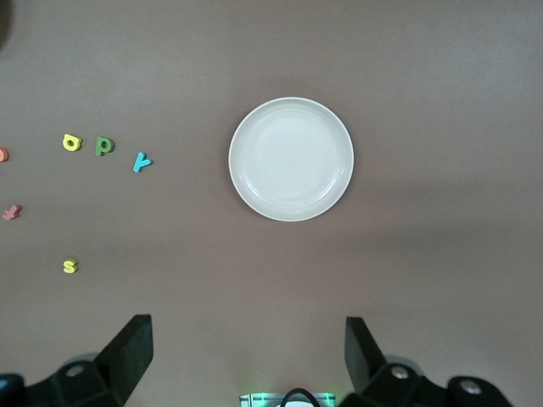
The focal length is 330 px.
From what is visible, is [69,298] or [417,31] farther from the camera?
[69,298]

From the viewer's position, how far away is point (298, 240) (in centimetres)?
58.4

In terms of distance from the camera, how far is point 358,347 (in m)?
0.12

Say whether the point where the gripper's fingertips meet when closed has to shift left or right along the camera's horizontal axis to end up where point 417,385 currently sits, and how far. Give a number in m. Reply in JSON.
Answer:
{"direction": "right", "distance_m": 0.054}

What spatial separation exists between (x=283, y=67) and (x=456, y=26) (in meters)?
0.27

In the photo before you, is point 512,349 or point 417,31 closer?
point 417,31

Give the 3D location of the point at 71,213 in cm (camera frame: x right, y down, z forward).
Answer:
(-35.9, 1.5, 58.0)

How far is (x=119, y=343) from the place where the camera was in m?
0.12

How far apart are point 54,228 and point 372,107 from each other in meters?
0.59

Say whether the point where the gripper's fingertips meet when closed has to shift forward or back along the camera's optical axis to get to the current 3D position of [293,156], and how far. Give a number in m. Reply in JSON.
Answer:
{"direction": "forward", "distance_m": 0.377}

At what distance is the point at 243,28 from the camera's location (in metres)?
0.50

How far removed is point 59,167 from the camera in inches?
21.95

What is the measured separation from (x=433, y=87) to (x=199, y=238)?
462 millimetres

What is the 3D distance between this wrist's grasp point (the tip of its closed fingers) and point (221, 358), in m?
0.56

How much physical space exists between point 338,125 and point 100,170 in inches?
15.94

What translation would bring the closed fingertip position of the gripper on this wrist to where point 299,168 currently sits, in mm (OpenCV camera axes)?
(54, -120, 382)

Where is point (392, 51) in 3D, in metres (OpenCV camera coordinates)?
(0.182, -0.236, 0.500)

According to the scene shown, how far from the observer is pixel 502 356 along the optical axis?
2.098 feet

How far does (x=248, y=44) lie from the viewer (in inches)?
19.75

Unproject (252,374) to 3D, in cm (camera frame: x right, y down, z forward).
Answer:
(-4.3, 34.5, 66.4)

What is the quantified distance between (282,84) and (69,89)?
341 millimetres

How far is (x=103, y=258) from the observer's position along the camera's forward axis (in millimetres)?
602

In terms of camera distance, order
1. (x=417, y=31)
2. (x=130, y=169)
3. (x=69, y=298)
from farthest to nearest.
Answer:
(x=69, y=298), (x=130, y=169), (x=417, y=31)

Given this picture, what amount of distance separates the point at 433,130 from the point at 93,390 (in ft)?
1.84

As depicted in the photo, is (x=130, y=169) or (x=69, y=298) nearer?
(x=130, y=169)

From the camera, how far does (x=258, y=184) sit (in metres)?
0.55

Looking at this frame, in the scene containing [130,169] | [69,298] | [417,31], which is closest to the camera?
[417,31]
